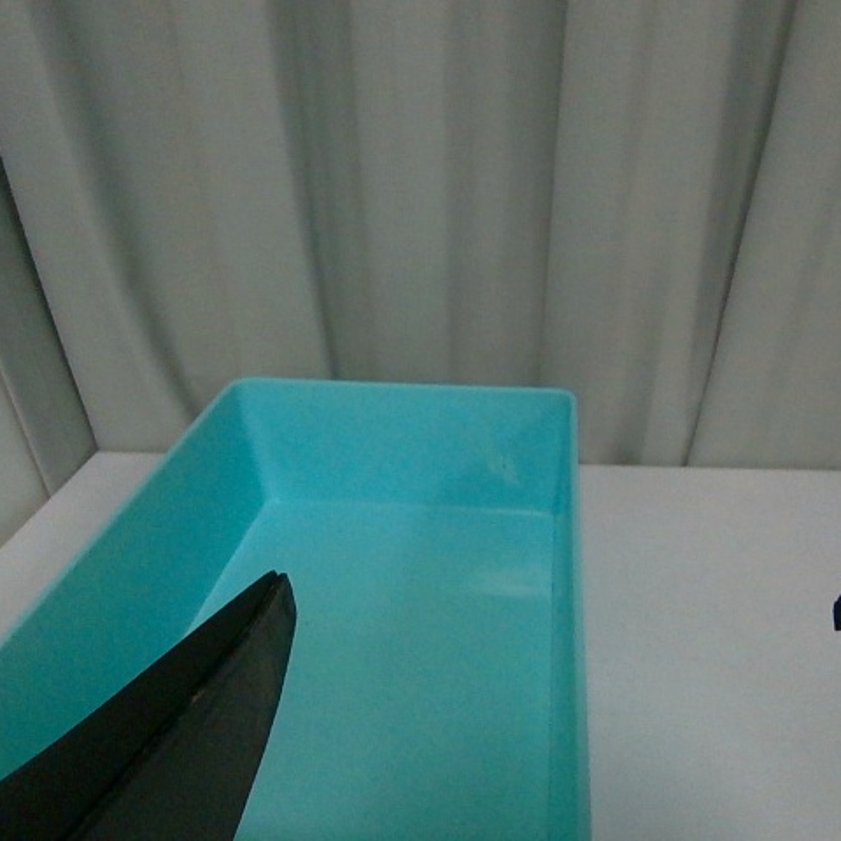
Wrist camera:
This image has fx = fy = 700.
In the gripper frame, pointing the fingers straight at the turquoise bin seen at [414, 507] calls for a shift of 0.073m to the left and 0.244m down.
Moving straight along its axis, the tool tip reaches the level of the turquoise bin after 0.350m.
